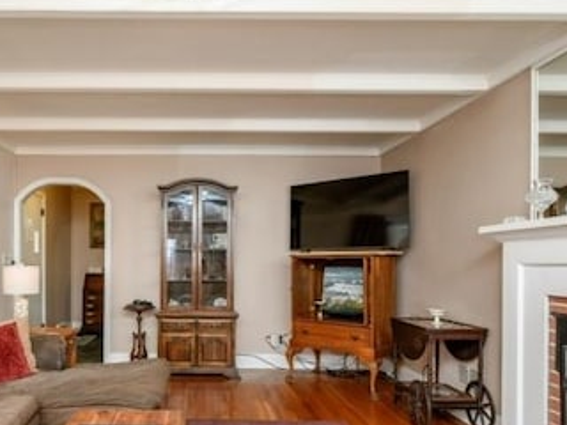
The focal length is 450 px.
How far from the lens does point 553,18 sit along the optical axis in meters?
2.58

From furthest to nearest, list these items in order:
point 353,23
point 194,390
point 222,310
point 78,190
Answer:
1. point 78,190
2. point 222,310
3. point 194,390
4. point 353,23

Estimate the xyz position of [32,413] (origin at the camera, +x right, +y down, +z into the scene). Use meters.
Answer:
(-1.31, 1.05, 2.03)

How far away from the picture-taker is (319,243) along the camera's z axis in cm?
471

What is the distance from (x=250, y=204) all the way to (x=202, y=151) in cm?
79

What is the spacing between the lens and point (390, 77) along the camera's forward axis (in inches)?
135

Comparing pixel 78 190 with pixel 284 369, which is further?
pixel 78 190

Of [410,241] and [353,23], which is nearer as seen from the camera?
[353,23]

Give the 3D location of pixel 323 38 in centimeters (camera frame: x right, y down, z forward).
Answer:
(19, -97, 277)

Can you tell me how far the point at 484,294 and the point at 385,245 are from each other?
3.53 feet

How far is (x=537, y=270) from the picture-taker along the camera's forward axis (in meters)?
2.74

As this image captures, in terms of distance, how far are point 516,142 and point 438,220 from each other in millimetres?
1045

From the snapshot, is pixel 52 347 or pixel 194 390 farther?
pixel 194 390

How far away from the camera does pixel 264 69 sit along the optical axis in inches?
125

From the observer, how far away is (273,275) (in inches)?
199

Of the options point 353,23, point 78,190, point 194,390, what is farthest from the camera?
point 78,190

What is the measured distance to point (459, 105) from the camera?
3932 mm

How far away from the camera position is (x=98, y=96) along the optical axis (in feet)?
11.0

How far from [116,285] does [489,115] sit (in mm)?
3762

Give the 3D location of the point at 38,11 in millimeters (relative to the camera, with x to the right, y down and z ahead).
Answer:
(-1184, -958, 2084)

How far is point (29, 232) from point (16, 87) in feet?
8.62

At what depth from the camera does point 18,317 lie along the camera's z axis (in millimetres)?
3059

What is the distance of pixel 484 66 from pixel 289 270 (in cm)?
263
